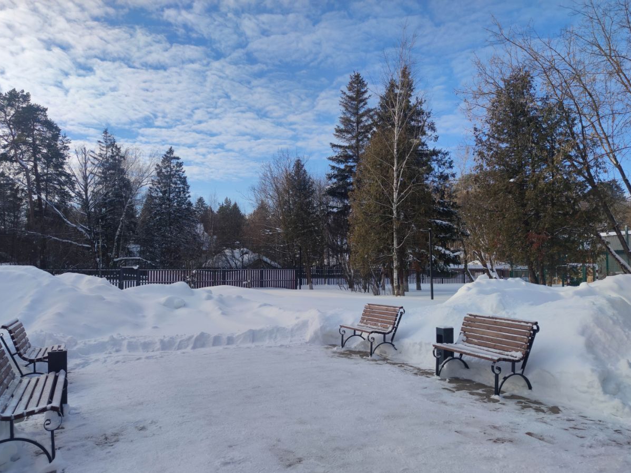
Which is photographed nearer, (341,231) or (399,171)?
(399,171)

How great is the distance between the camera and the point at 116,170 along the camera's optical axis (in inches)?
1542

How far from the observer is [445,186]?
1120 inches

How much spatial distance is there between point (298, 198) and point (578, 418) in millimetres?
29931

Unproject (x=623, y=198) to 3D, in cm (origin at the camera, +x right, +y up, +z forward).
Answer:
(1112, 136, 1563)

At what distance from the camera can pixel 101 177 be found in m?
37.2

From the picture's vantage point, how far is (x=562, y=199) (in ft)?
55.2

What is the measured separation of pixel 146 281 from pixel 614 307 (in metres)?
21.0

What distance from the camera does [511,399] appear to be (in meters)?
5.69

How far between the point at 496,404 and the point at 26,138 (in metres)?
39.3

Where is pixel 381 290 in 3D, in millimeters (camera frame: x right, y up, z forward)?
(4133, -3381, 26990)

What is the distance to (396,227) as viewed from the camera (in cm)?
2146

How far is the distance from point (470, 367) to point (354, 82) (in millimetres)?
33668

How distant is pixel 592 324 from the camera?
6242 millimetres

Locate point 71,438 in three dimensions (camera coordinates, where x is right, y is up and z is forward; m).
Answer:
(-2.47, -2.05, 4.33)

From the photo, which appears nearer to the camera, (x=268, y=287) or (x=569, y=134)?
(x=569, y=134)

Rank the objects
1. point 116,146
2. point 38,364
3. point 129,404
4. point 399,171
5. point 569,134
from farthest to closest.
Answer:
point 116,146 → point 399,171 → point 569,134 → point 38,364 → point 129,404

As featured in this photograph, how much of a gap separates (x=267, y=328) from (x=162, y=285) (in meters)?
5.22

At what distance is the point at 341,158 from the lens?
34.7 m

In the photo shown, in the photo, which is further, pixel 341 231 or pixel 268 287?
pixel 341 231

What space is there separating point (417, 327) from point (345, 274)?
1984cm

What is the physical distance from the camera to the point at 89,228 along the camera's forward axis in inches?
1348

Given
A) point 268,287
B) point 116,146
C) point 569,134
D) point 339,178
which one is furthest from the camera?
point 116,146
